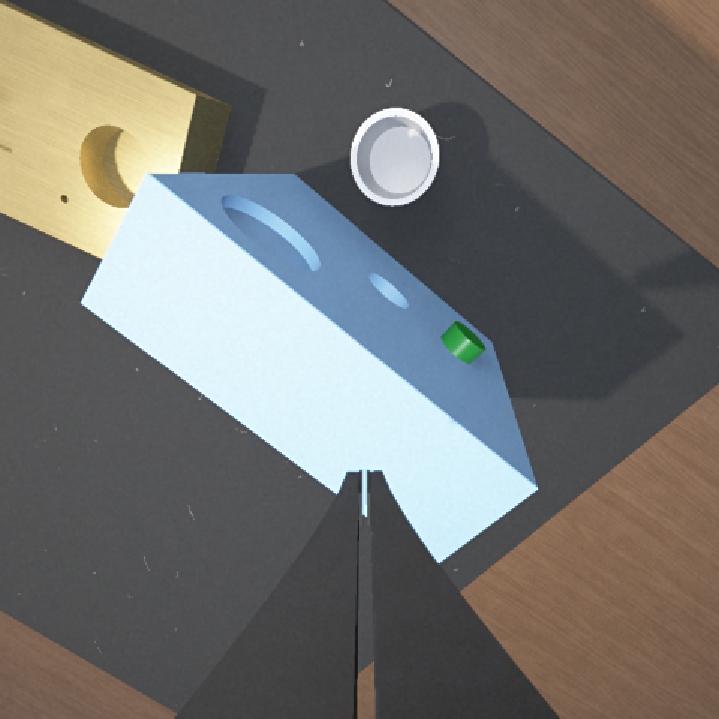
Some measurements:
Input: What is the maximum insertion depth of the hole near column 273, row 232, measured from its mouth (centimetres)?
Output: 0.7
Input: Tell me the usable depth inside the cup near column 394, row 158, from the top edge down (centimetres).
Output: 4.3
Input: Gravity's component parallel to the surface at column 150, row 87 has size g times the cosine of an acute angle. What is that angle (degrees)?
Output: 90
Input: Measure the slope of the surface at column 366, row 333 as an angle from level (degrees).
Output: 90
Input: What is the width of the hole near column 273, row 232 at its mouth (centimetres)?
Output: 5.2
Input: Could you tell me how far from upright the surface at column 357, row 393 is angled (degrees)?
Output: 90
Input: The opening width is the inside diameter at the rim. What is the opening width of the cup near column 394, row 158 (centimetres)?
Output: 4.5
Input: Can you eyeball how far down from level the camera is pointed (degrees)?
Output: 66
